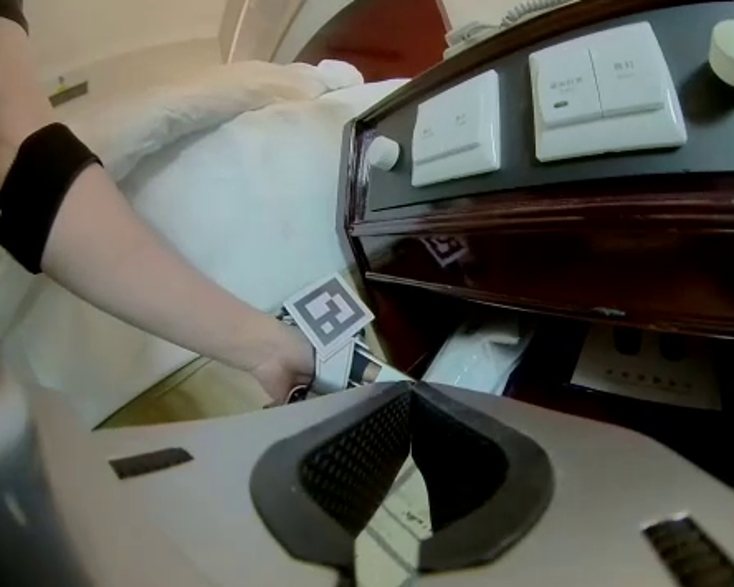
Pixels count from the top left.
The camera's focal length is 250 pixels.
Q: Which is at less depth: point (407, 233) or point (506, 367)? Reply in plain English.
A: Out of point (407, 233) and point (506, 367), closest to the camera is point (407, 233).
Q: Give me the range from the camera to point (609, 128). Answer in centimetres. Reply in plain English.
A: The z-distance from the camera to point (609, 128) is 7 cm.
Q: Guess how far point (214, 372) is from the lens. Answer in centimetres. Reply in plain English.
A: The distance from the camera to point (214, 372) is 31 cm.
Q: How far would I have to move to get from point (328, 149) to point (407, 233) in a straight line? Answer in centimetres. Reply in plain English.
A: The estimated distance from point (407, 233) to point (328, 149) is 21 cm.
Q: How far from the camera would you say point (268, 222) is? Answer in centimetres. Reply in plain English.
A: Point (268, 222) is at a depth of 32 cm.
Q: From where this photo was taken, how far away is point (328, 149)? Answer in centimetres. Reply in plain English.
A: The z-distance from the camera to point (328, 149) is 33 cm.
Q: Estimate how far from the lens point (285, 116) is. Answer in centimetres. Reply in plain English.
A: Along the camera's viewing axis, point (285, 116) is 30 cm out.
